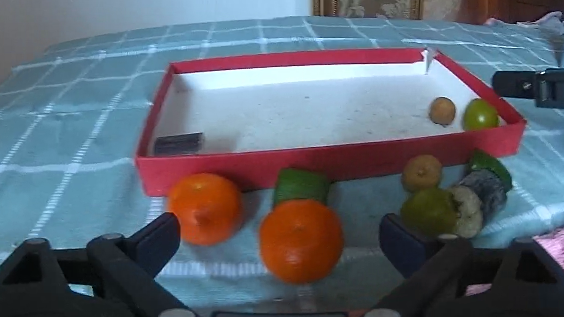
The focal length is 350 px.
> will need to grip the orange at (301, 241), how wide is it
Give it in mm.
around 40 millimetres
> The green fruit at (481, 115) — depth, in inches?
around 11 inches
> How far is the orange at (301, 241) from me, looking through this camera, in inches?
around 6 inches
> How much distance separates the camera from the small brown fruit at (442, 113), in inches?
around 12 inches
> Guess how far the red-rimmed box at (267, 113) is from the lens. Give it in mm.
around 326 millimetres
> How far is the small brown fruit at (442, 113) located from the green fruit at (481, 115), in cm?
around 4 centimetres
